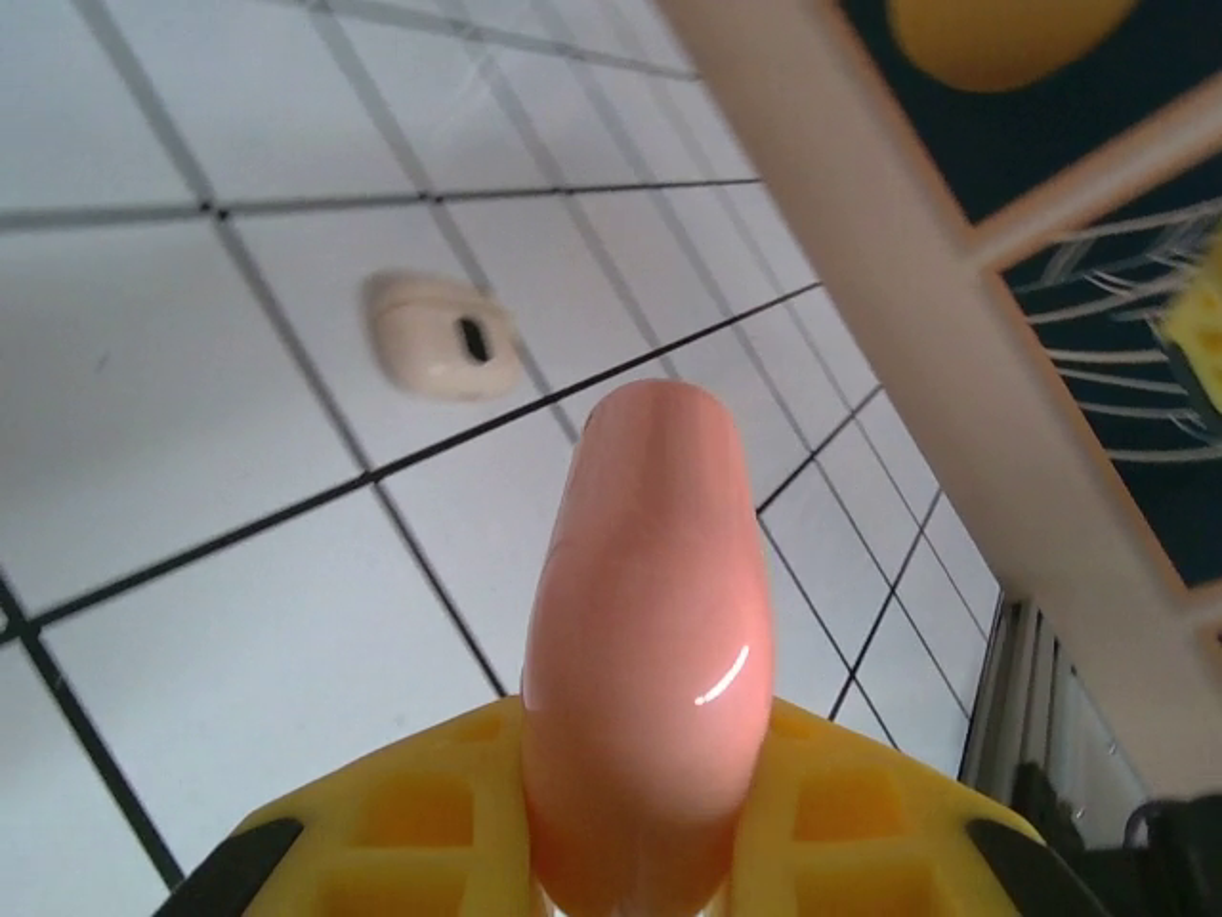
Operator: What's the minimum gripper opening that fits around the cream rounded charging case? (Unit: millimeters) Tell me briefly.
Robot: 52 mm wide.
